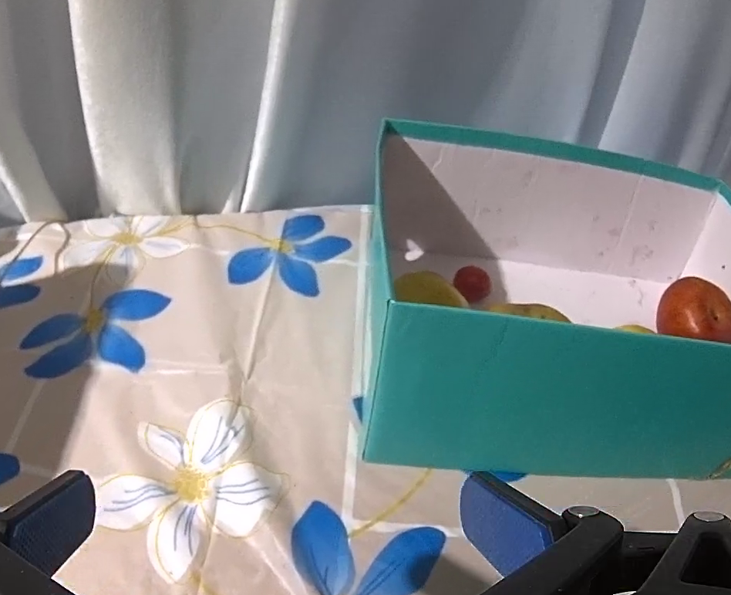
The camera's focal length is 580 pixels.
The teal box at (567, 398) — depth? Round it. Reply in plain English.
The teal box at (567, 398) is at a depth of 0.26 meters.
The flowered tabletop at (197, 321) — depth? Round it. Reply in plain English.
The flowered tabletop at (197, 321) is at a depth of 0.37 meters.
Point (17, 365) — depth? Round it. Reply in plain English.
Point (17, 365) is at a depth of 0.32 meters.
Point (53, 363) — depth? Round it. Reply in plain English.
Point (53, 363) is at a depth of 0.33 meters.
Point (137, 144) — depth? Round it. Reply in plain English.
Point (137, 144) is at a depth of 0.41 meters.
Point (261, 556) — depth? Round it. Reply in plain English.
Point (261, 556) is at a depth of 0.25 meters.
